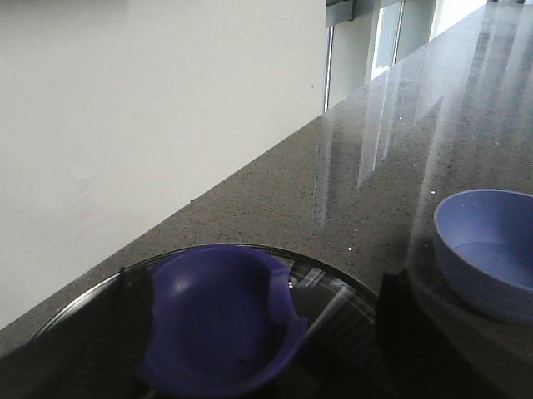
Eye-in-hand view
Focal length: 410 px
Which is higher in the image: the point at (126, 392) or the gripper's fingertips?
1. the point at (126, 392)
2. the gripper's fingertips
2. the gripper's fingertips
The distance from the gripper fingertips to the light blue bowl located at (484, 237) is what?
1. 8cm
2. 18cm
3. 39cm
3. 39cm
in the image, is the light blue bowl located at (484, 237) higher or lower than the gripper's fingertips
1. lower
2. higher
2. higher
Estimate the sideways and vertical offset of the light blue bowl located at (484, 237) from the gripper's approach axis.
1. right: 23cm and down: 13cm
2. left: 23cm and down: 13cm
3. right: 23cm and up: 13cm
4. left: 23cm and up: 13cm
1. right: 23cm and down: 13cm
